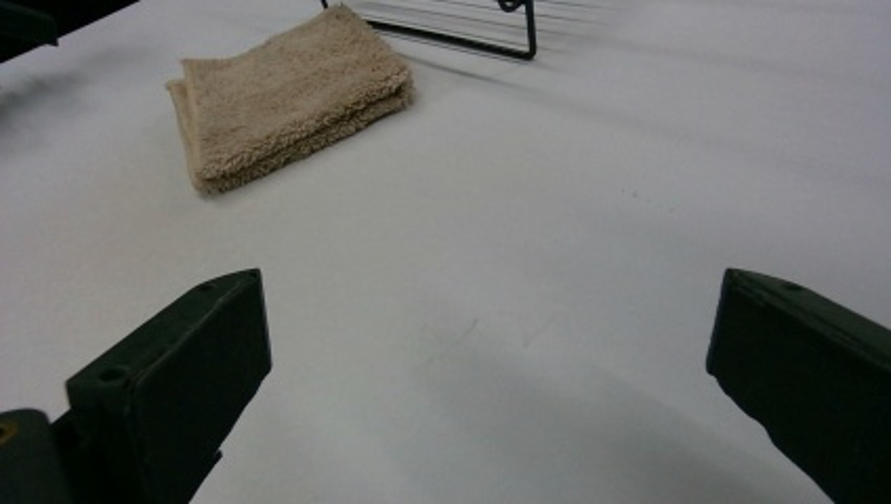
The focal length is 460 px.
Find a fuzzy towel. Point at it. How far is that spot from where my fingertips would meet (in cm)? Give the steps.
Where the fingertips would meet: pixel (480, 278), depth ≈ 11.2 cm
Fuzzy towel: pixel (270, 101), depth ≈ 25.4 cm
Ahead = object depth - fingertip depth = 25.4 - 11.2 = 14.2 cm
Right of the fingertips ≈ -10.6 cm
Down from the fingertips ≈ -9.0 cm
Total distance = √(ahead² + right² + down²) = √(14.2² + (-10.6)² + (-9.0)²) = 19.9 cm
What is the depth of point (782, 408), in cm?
7.2
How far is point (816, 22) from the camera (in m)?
0.22
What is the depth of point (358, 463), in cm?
13.0
